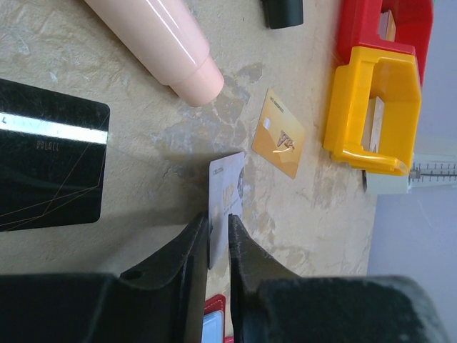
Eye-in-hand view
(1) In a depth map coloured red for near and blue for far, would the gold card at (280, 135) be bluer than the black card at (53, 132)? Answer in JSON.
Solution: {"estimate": "yes"}
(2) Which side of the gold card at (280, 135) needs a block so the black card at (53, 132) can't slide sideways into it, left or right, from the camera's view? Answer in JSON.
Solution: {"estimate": "left"}
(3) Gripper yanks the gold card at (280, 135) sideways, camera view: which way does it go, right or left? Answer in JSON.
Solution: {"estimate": "left"}
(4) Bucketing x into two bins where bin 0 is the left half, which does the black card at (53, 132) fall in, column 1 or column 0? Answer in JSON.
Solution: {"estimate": "column 0"}
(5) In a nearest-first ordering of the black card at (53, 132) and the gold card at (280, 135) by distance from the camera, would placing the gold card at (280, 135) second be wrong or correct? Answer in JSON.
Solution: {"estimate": "correct"}
